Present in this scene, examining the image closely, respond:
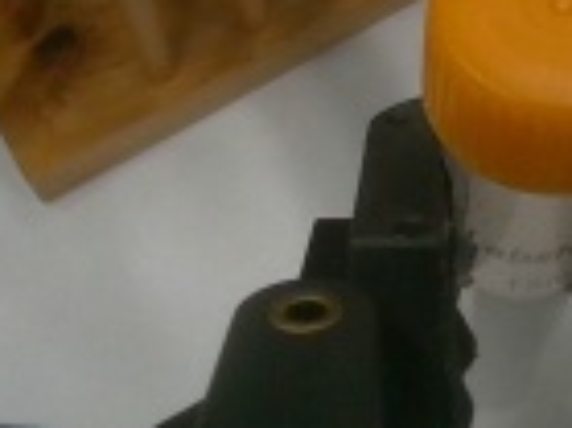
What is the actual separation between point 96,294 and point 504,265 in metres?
0.17

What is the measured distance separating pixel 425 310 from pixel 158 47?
0.603ft

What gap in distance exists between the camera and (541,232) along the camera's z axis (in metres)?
0.09

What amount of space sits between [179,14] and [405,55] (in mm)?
69

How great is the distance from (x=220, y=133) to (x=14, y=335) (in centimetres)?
7.6

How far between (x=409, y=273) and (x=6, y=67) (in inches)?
8.48

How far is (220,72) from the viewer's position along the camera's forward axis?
258 millimetres

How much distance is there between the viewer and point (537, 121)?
0.229 feet

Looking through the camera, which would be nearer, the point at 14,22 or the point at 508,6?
the point at 508,6

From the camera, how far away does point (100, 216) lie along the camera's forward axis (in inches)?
10.14

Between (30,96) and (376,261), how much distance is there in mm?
204

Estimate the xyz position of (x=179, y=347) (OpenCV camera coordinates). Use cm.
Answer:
(-2.6, 3.3, 23.6)

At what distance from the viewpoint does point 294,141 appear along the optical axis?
0.858 feet

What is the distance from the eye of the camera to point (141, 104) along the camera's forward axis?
10.08 inches

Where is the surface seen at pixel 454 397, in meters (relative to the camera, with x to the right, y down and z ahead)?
(0.016, 0.017, 0.082)

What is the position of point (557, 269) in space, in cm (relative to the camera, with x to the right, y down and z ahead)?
(2.8, 0.6, 9.1)

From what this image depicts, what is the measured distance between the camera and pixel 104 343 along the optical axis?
0.786 ft

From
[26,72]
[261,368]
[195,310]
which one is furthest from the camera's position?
[26,72]

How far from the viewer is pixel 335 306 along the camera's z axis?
0.238 ft

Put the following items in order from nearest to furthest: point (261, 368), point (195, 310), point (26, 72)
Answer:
point (261, 368), point (195, 310), point (26, 72)

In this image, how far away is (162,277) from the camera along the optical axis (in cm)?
24.6

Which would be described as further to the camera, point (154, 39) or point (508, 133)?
point (154, 39)
